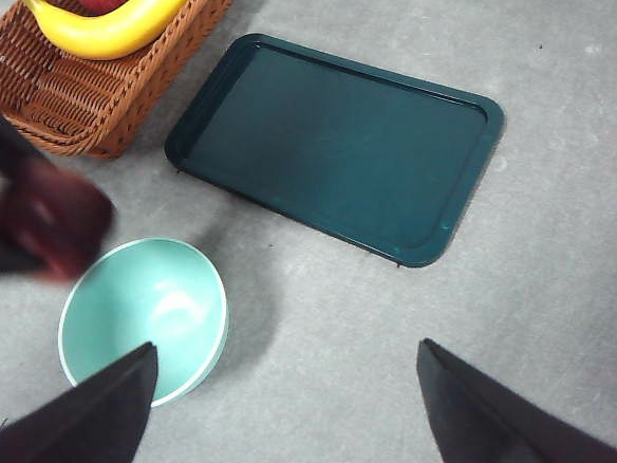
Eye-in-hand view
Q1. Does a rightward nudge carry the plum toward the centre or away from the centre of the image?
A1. toward the centre

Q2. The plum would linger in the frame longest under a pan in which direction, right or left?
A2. left

